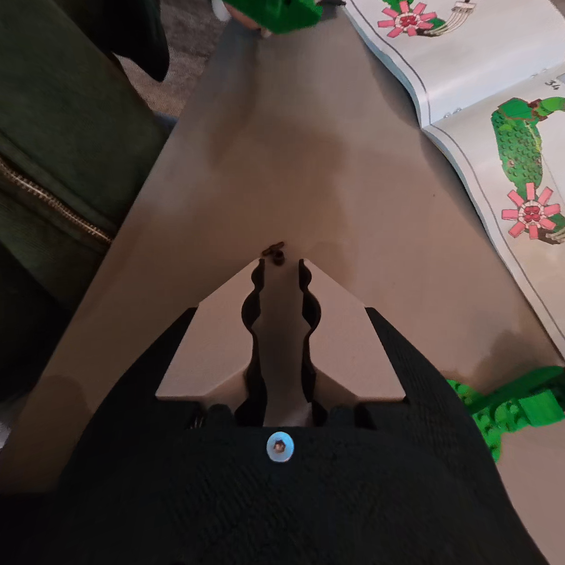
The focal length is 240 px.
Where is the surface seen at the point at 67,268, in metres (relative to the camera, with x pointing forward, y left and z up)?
(0.146, 0.132, 0.009)

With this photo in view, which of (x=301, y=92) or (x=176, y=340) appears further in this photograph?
(x=301, y=92)

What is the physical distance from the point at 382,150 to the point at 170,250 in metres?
0.17

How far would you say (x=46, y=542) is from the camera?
4.1cm

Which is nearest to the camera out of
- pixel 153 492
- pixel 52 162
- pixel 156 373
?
pixel 153 492

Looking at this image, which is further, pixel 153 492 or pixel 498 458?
pixel 498 458

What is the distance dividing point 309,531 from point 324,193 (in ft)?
0.54

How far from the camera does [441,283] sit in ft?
0.52

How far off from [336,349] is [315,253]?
3.69 inches

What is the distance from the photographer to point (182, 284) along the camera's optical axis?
157 millimetres

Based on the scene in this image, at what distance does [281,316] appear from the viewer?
0.15 meters

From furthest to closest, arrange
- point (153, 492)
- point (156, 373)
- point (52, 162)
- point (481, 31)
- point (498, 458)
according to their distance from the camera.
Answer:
point (481, 31) > point (498, 458) > point (52, 162) > point (156, 373) > point (153, 492)

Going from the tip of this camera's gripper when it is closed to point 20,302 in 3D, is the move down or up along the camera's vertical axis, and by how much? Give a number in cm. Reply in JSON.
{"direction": "down", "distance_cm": 2.4}

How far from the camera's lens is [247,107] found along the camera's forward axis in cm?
17.4

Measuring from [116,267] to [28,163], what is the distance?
0.07m

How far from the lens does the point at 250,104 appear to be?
174 mm

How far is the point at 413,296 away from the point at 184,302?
0.499ft

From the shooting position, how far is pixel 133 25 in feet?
0.63

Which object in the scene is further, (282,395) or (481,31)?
(481,31)

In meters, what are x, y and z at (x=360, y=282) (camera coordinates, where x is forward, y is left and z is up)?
(0.159, -0.052, 0.000)

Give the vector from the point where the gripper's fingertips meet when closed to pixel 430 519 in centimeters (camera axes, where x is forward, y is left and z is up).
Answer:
(-11.2, -2.6, -5.4)

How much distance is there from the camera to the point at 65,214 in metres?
0.14

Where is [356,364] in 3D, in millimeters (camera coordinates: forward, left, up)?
(72, -22, -25)

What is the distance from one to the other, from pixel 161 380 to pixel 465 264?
188 mm

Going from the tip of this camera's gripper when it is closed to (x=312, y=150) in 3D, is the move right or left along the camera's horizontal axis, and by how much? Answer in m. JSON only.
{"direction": "right", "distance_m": 0.022}

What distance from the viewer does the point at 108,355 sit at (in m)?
0.15

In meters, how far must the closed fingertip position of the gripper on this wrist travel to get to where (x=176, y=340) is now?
0.09
